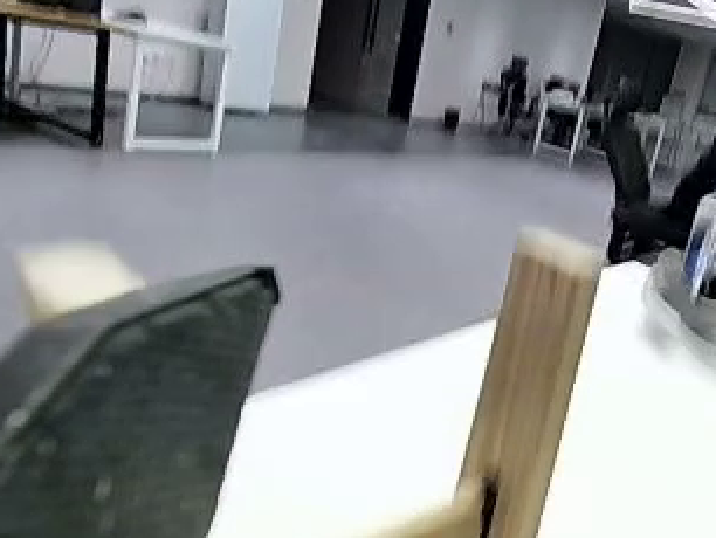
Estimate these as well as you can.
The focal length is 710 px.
Given 6 inches, is the spot at pixel column 167, row 511 nearer the camera than that? Reply YES or NO.
YES.
Say the depth of the spot at pixel column 696, row 401.
25.5 inches.
Looking at this photo, what's the depth of the spot at pixel column 174, row 286?
3.3 inches.
camera to the spot at pixel column 33, row 424 distance pls
2.4 inches.
